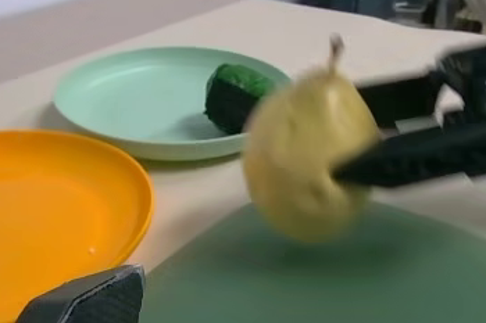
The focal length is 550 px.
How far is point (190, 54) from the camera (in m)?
0.53
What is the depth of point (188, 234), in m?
0.33
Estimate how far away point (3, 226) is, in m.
0.33
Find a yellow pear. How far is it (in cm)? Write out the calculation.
Location: (314, 124)
Opposite edges: (257, 205), (367, 109)
Size in the image = √((367 - 257)² + (205 - 109)²) = 146 px
Physical size ≈ 7.1 cm
Distance from the camera = focal length × physical size / size in the image = 550 × 7.1 / 146 = 26.7 cm
